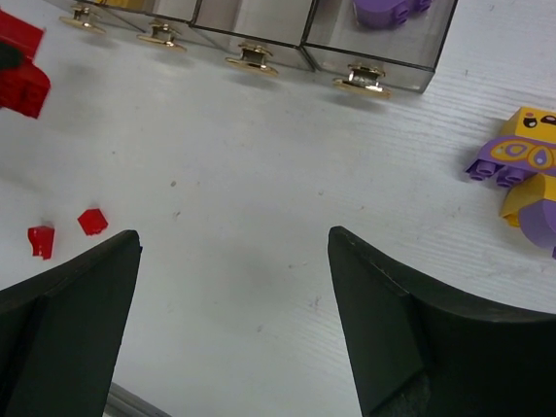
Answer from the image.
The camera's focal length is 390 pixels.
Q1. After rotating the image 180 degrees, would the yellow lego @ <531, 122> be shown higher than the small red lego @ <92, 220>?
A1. No

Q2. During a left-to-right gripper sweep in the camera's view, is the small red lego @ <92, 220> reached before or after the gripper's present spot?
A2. Before

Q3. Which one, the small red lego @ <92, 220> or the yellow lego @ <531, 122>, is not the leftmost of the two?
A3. The yellow lego

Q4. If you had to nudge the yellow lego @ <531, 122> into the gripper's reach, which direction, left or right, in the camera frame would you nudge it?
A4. Left

